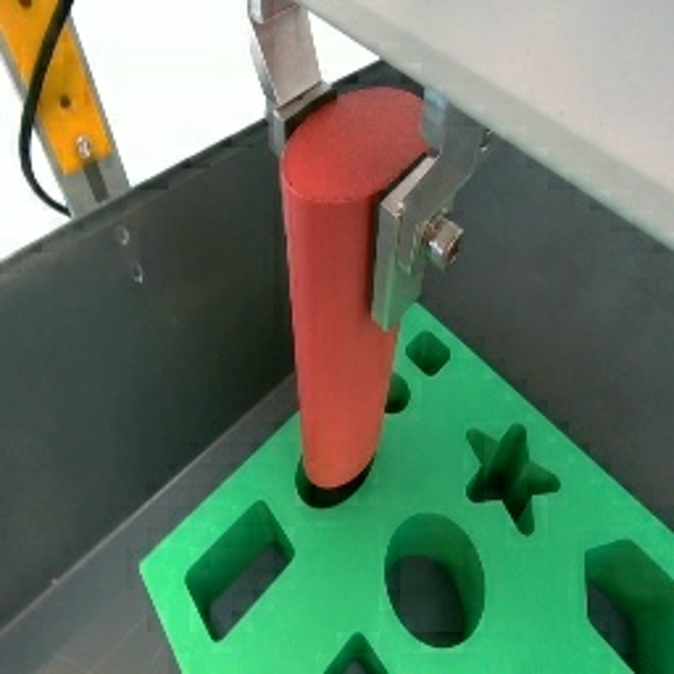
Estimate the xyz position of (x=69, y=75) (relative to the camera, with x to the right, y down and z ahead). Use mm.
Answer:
(-150, -114, 236)

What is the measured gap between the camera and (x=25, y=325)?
0.721ft

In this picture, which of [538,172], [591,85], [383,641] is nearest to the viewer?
[591,85]

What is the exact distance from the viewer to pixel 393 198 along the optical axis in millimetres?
111

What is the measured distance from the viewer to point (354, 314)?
0.470ft

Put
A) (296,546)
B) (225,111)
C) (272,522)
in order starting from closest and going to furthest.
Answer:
(296,546)
(272,522)
(225,111)

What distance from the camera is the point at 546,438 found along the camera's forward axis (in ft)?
0.84

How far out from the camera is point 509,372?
1.029ft

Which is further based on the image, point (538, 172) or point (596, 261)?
point (538, 172)

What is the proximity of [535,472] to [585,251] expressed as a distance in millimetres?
124

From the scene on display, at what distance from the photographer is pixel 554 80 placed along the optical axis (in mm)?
67

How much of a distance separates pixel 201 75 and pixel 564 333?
0.54 metres

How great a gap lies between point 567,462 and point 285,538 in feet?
0.57

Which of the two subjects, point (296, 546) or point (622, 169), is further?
point (296, 546)

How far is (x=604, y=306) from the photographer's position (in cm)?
27.7

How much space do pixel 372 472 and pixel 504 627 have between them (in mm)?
89

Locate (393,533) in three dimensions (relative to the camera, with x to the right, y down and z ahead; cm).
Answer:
(3.6, 8.3, 23.0)

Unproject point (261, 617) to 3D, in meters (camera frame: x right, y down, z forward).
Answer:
(-0.034, 0.108, 0.208)

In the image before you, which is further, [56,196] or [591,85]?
[56,196]

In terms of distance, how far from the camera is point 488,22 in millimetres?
70

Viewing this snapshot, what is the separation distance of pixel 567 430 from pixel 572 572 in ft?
0.30

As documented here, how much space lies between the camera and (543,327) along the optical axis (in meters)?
0.30

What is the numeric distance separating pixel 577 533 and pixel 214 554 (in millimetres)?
204
